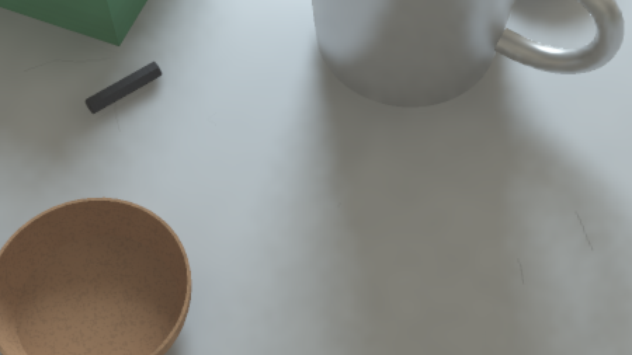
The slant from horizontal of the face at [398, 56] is 87°.
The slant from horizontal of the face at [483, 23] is 87°.
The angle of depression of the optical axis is 61°.
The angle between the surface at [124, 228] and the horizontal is 62°.
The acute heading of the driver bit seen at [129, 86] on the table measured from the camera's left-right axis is 36°.
